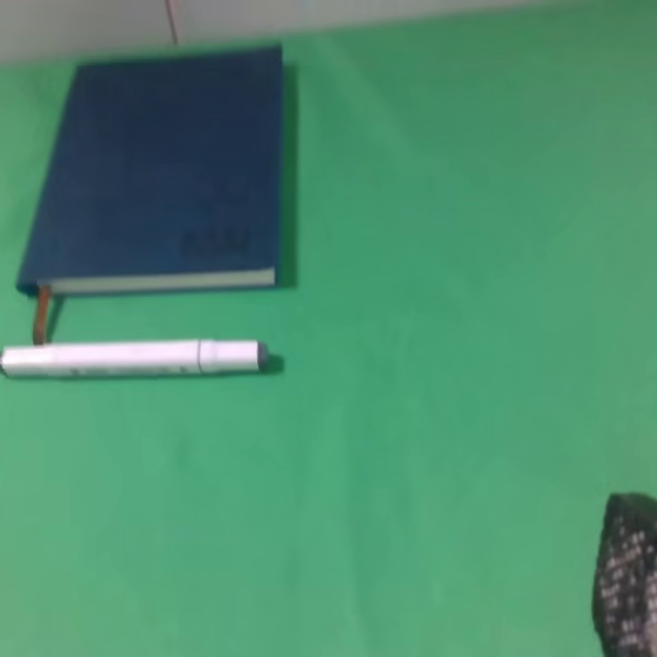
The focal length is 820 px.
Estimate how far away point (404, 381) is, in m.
0.435
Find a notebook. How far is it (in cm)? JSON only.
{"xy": [160, 197], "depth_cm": 52.2}
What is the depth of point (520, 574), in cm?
36.8
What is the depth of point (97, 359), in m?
0.450
